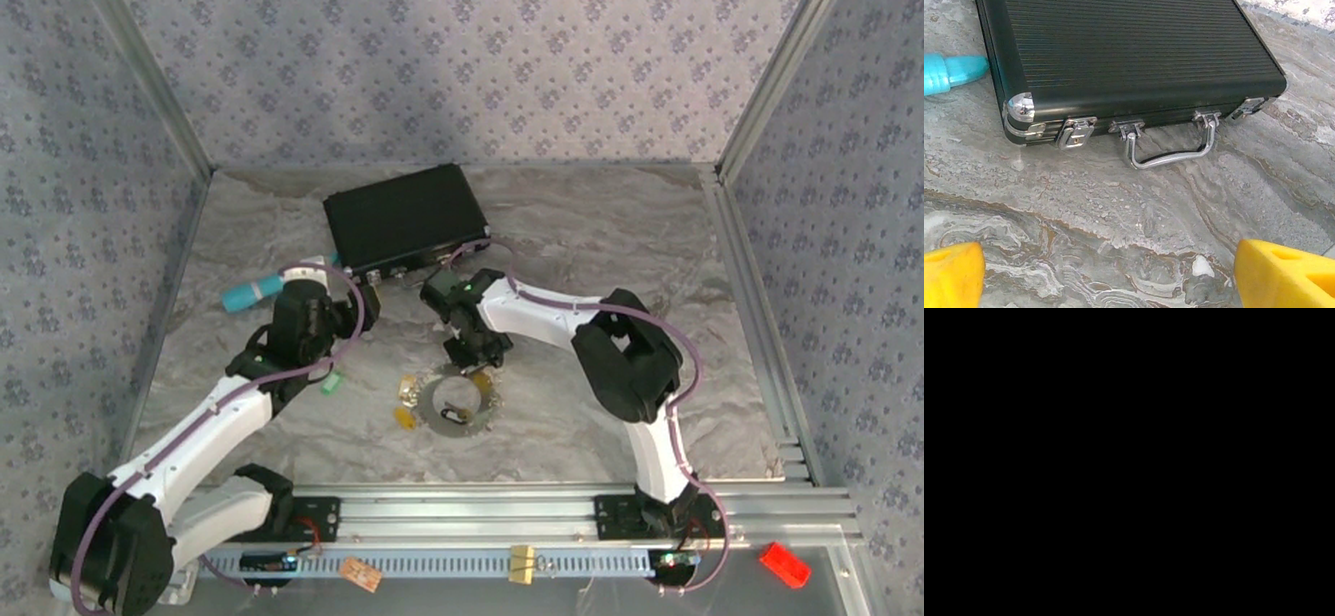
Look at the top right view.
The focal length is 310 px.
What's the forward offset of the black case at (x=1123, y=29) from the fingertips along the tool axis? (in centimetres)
23.0 centimetres forward.
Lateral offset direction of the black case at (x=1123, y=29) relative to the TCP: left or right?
Right, judging by the image.
